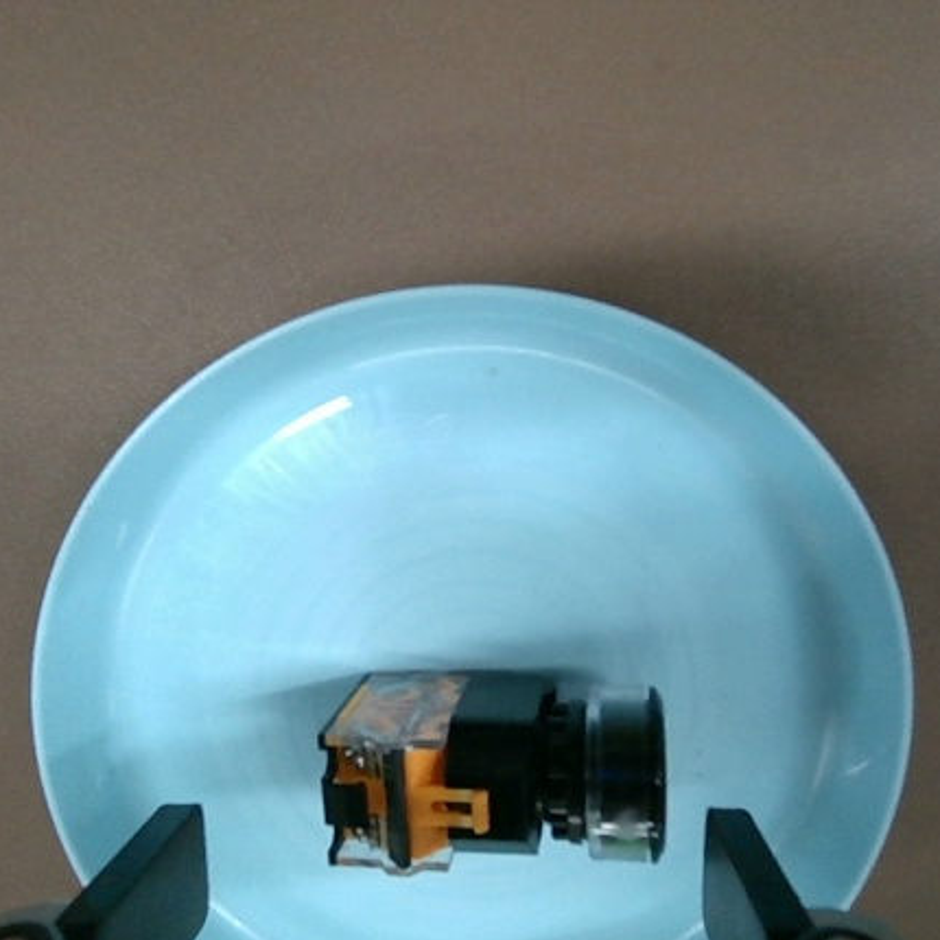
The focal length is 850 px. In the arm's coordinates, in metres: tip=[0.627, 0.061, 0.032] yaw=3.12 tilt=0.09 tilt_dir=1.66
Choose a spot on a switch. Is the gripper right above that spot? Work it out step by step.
Switch: at (490, 770)
Going straight down, the gripper lands at: (454, 854)
Error right in the image ≈ 0.008 m
Error up in the image ≈ 0.017 m
Image right, in the arm's axes = (cos(yaw), sin(yaw)) = (cos(3.12), sin(3.12)) = (-1.000, 0.022)
Image up, in the arm's axes = (-sin(yaw), cos(yaw)) = (-0.022, -1.000)
Move = error right × image right + error up × image up = 0.008 × (-1.000, 0.022) + 0.017 × (-0.022, -1.000) = (-0.008, -0.017) m
Goal = tip + move = (0.627, 0.061) + (-0.008, -0.017) = (0.619, 0.044) m
Distance to move = √((-0.008)² + (-0.017)²) = 0.019 m
Lined up (within 0.02 m)? 0.019 < 0.02, so yes
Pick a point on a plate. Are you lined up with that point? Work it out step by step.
Plate: at (460, 503)
Going straight down, the gripper lands at: (454, 854)
Error right in the image ≈ 0.002 m
Error up in the image ≈ 0.064 m
Image right, in the arm's axes = (cos(yaw), sin(yaw)) = (cos(3.12), sin(3.12)) = (-1.000, 0.022)
Image up, in the arm's axes = (-sin(yaw), cos(yaw)) = (-0.022, -1.000)
Move = error right × image right + error up × image up = 0.002 × (-1.000, 0.022) + 0.064 × (-0.022, -1.000) = (-0.003, -0.064) m
Goal = tip + move = (0.627, 0.061) + (-0.003, -0.064) = (0.624, -0.003) m
Distance to move = √((-0.003)² + (-0.064)²) = 0.064 m
Lined up (within 0.02 m)? 0.064 ≥ 0.02, so no
